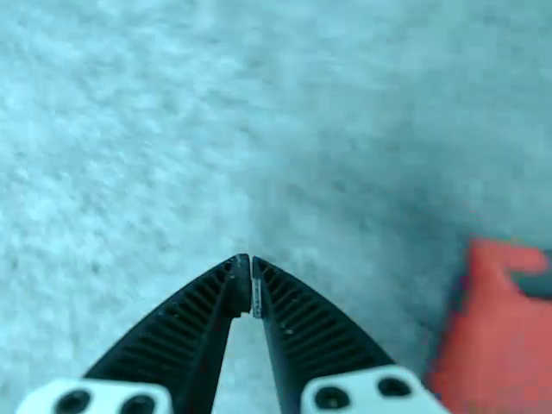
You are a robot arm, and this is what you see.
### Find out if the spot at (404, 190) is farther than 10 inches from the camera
no

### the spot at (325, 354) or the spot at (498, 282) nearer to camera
the spot at (325, 354)

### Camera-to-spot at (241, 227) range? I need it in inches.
~5.0 inches

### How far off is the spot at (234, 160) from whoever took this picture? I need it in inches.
~4.7 inches

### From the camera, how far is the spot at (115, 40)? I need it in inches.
~4.2 inches

